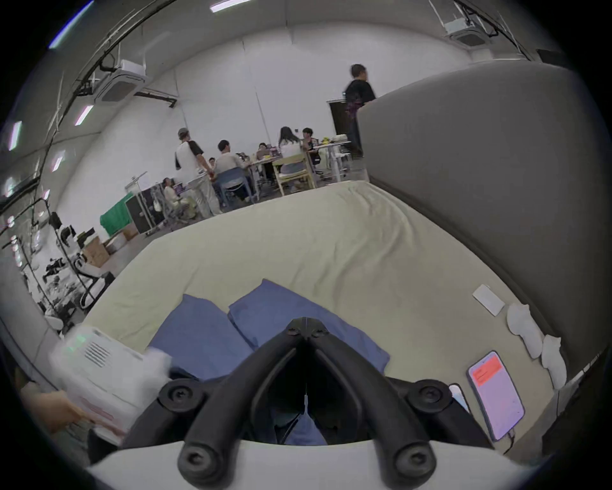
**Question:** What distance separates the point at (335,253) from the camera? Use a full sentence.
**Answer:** The scene depth at the point at (335,253) is 0.552 m.

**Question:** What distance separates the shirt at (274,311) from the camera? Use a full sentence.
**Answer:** The scene depth at the shirt at (274,311) is 0.401 m.

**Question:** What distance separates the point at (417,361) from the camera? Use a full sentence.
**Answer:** The scene depth at the point at (417,361) is 0.231 m.

